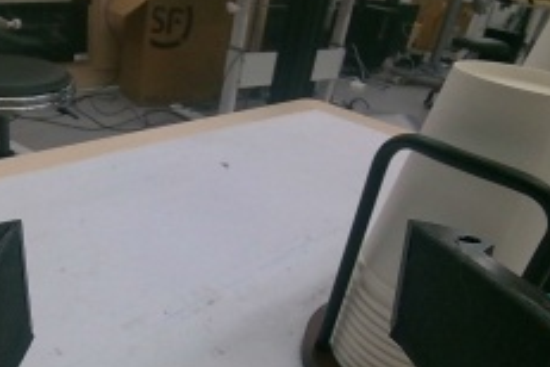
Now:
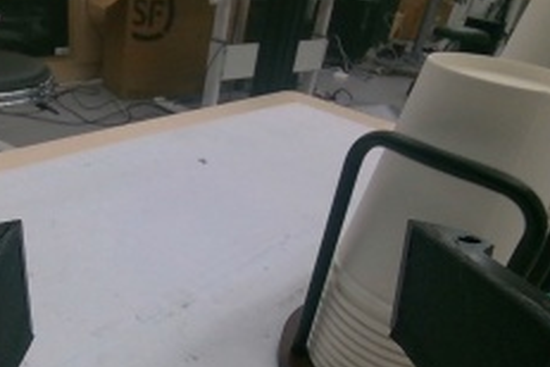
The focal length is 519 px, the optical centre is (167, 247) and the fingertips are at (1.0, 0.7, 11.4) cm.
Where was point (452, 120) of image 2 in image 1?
[478, 124]
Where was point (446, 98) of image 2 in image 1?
[472, 103]
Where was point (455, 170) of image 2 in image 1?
[481, 172]
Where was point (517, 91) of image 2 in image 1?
[541, 97]
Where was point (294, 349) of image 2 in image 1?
[317, 345]
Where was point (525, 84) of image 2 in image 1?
[548, 91]
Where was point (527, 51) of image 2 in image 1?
[549, 60]
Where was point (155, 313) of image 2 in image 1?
[182, 309]
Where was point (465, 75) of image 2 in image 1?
[490, 81]
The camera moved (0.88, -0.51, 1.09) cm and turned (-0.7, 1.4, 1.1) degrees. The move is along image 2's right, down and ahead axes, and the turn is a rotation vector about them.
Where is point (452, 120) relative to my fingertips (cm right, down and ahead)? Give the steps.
In image 1: (478, 124)
Lens distortion: small
Corrected for the turn = (478, 124) rotated by (0.7, -1.4, -1.1) degrees = (459, 113)
Parallax in x = 459 - 452 = 7 px, too small to triangulate
Depth by eye: about 17.4 cm
Right of the camera: about 9.7 cm
Down from the camera: about -4.3 cm
From the fingertips = (right, down, depth) - fingertips = (9.7, -4.3, 17.4) - (1.0, 0.7, 11.4) = (8.7, -5.0, 6.0) cm
Between the fingers? no
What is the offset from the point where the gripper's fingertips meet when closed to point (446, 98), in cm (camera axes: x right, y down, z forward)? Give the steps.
In image 1: (472, 103)
Lens distortion: small
Corrected for the turn = (472, 103) rotated by (0.7, -1.4, -1.1) degrees = (453, 93)
Parallax in x = 453 - 446 = 7 px, too small to triangulate
Depth by eye: about 17.3 cm
Right of the camera = (x - centre x) * depth / focal length = (446 - 167) * 17.3 / 519 = 9.3 cm
Down from the camera = (y - centre y) * depth / focal length = (98 - 247) * 17.3 / 519 = -5.0 cm
From the fingertips = (right, down, depth) - fingertips = (9.3, -5.0, 17.3) - (1.0, 0.7, 11.4) = (8.3, -5.7, 5.9) cm
Between the fingers? no
